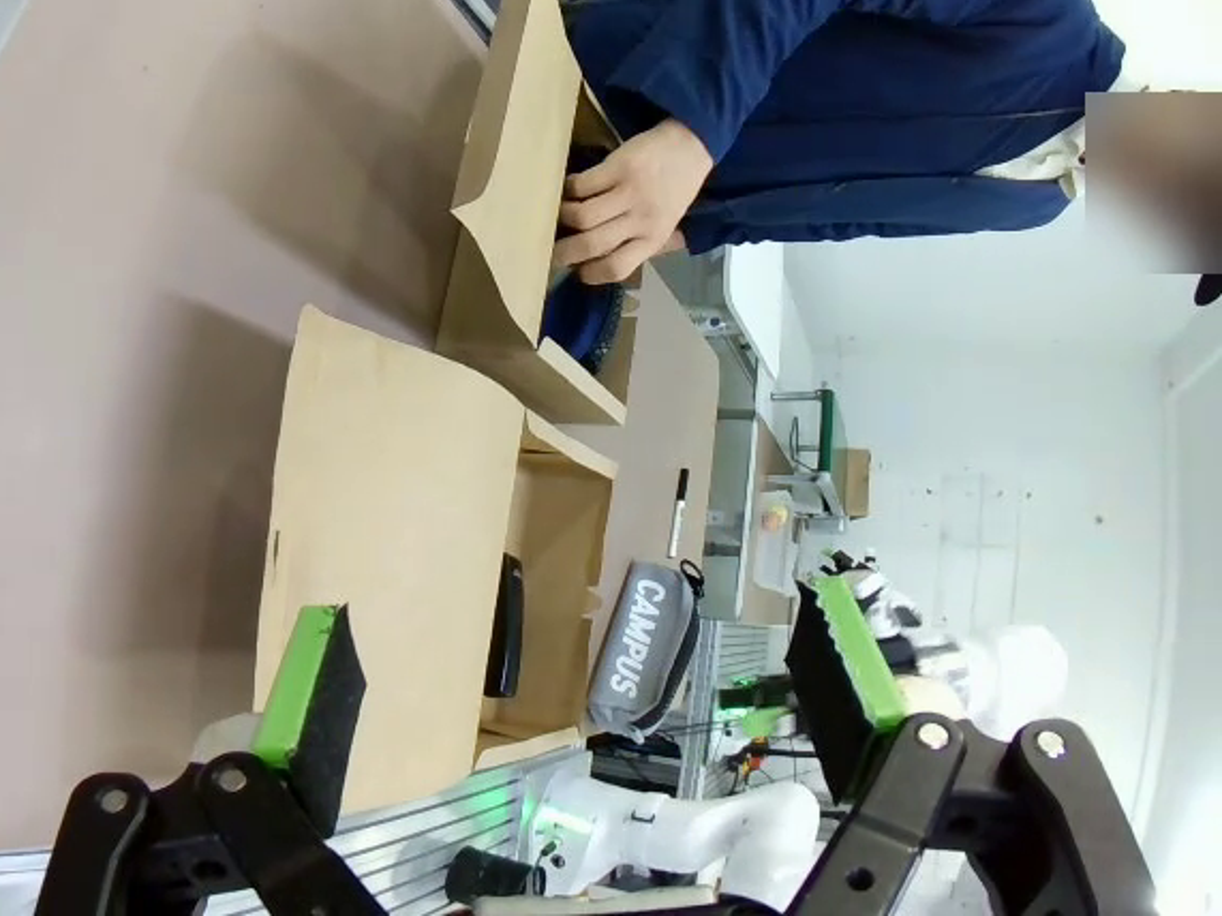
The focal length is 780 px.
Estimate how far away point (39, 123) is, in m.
0.281
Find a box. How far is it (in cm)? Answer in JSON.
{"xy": [416, 471], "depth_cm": 40.9}
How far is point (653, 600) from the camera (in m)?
0.932
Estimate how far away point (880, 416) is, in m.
3.512
